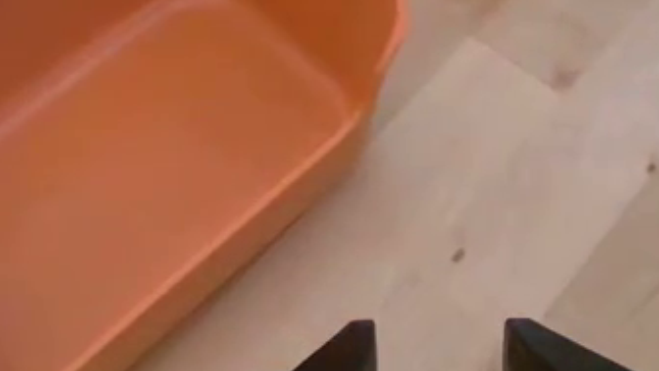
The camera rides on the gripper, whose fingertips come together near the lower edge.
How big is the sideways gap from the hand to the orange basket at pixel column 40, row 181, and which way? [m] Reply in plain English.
The lateral offset of the orange basket at pixel column 40, row 181 from the gripper fingertips is 0.142 metres left.
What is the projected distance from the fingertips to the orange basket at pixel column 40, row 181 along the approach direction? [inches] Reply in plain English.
For the fingertips to be even with the orange basket at pixel column 40, row 181, the arm must advance 5.6 inches.
